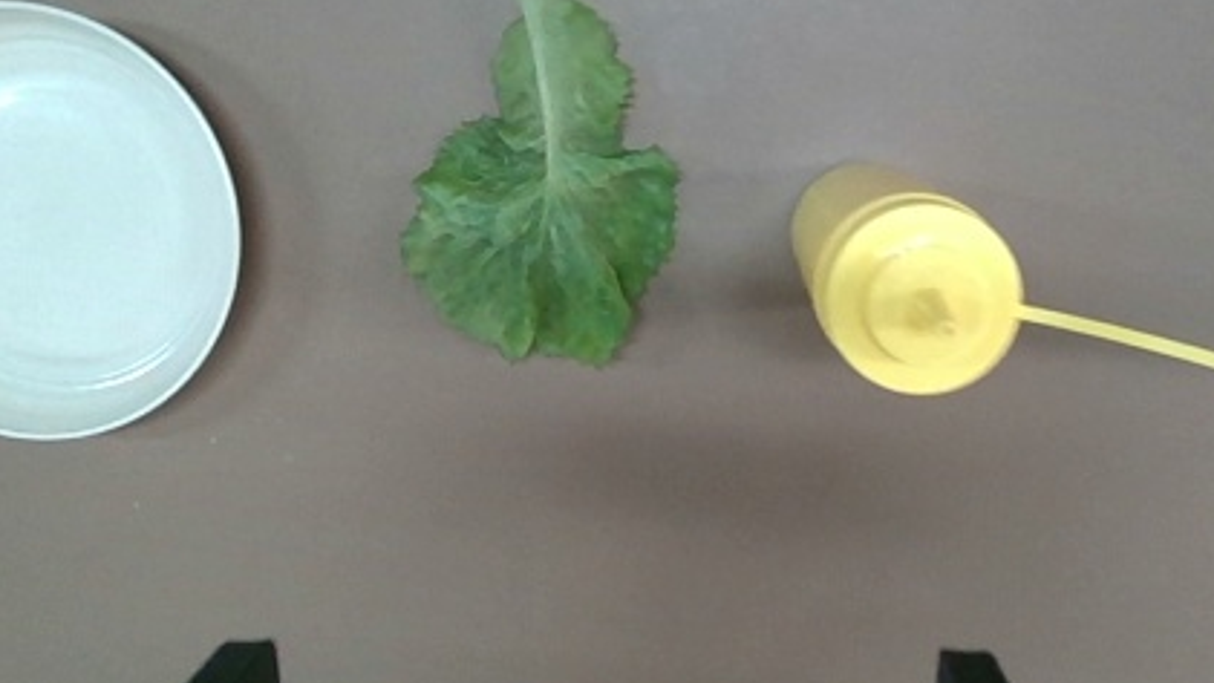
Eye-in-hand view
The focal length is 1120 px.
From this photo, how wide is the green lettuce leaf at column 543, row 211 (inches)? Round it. Around 4 inches, I'd say.
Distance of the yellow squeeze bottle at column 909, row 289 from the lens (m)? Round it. The yellow squeeze bottle at column 909, row 289 sits about 0.34 meters away.
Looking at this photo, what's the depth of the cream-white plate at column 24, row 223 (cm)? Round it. The camera is 51 centimeters from the cream-white plate at column 24, row 223.
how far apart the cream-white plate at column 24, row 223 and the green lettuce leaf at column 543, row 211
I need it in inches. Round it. The distance is about 10 inches.
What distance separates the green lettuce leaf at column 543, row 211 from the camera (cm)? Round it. 50 centimeters.
